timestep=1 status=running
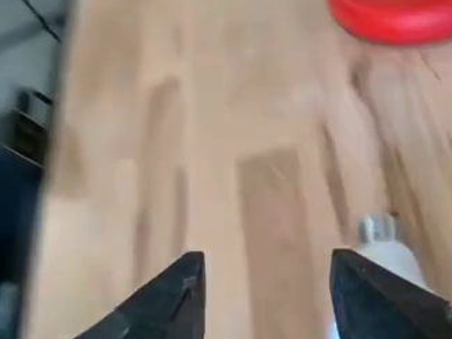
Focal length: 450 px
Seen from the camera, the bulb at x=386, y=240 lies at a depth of 25.4cm.
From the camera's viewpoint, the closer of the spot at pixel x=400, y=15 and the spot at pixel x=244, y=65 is the spot at pixel x=400, y=15.
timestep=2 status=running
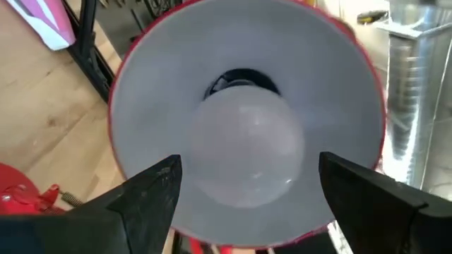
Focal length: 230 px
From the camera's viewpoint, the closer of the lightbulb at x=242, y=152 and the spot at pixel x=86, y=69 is the lightbulb at x=242, y=152.
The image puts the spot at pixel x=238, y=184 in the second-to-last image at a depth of 31.8cm.
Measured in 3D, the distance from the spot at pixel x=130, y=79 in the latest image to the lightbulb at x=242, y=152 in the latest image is 7.5cm.
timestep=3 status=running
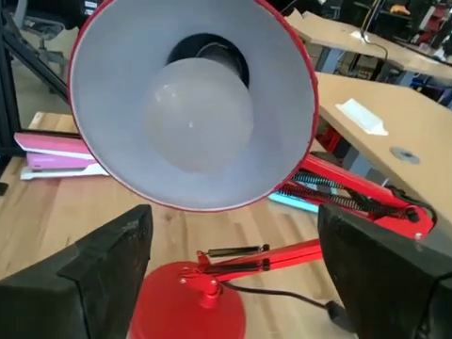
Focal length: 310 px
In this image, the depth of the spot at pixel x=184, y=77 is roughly 15.2cm.
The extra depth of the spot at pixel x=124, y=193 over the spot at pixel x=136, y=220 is 48.8cm.
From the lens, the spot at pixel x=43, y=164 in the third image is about 54.5cm away.
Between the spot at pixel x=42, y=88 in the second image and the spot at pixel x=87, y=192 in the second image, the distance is 20.3cm.
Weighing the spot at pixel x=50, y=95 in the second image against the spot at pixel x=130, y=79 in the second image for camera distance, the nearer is the spot at pixel x=130, y=79 in the second image.
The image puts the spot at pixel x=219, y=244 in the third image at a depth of 52.3cm.
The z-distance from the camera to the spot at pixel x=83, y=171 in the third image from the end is 39.6cm.
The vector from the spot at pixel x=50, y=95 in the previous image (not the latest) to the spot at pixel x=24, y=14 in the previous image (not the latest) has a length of 14.7cm.
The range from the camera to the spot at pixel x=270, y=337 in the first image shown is 25.7cm.
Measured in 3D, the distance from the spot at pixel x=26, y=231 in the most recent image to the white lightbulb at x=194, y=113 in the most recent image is 43.8cm.
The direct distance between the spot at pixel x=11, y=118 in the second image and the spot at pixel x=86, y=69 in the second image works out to 21.5cm.
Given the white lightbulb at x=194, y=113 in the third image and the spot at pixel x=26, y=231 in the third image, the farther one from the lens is the spot at pixel x=26, y=231 in the third image.
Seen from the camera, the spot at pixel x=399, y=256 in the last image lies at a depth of 7.0cm.
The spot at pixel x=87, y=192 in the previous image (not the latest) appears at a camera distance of 41.7cm.
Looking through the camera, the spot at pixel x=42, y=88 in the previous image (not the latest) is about 39.5cm away.
